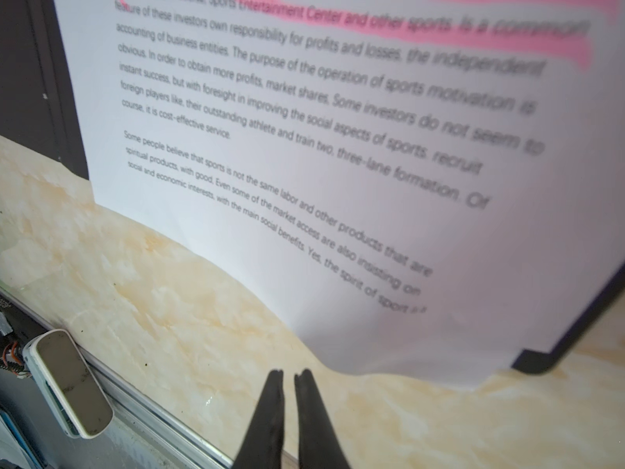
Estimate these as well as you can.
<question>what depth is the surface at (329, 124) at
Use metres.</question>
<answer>0.085</answer>
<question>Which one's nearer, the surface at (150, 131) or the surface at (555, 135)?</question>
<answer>surface at (555, 135)</answer>
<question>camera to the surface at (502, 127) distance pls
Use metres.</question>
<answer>0.071</answer>
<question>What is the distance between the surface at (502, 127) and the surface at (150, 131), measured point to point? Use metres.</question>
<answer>0.129</answer>
